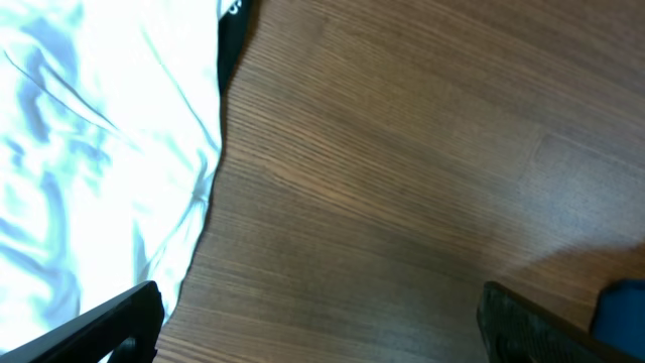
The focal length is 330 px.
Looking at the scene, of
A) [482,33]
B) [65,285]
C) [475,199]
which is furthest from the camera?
[475,199]

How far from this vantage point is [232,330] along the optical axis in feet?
0.71

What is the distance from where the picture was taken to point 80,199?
0.17 meters

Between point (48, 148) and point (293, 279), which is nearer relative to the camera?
point (48, 148)

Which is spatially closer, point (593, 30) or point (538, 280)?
point (593, 30)

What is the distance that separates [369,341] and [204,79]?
0.667 ft

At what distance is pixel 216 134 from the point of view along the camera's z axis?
0.18 m

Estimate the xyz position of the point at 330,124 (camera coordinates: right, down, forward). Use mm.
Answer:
(4, -35, 199)

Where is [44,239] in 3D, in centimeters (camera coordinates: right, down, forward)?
(-14.2, 2.9, 16.5)

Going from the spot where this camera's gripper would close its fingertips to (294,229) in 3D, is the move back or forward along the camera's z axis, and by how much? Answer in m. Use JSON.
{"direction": "forward", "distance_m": 0.114}

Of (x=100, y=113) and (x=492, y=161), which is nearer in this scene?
(x=100, y=113)

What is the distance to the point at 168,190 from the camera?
0.588 ft

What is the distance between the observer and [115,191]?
0.575 feet

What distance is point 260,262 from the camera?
21.1cm

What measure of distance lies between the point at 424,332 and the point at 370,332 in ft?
0.14

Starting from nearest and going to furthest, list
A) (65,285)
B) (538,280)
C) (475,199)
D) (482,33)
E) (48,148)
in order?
(48,148), (65,285), (482,33), (475,199), (538,280)

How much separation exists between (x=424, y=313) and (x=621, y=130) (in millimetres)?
189

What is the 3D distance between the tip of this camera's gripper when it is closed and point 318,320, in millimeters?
143

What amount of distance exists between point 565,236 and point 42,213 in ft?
1.08

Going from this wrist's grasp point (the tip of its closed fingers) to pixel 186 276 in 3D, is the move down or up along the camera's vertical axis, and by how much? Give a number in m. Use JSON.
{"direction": "down", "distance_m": 0.026}

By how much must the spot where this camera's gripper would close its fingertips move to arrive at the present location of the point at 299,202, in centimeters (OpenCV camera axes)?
(-1.3, -2.1, 11.1)

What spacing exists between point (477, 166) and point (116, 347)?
0.21m

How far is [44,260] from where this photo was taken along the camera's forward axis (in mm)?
167

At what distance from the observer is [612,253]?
247mm

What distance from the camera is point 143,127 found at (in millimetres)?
172

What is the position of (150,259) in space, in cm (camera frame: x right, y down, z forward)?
(-10.0, 4.5, 18.8)

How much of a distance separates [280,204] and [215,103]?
2.78 inches
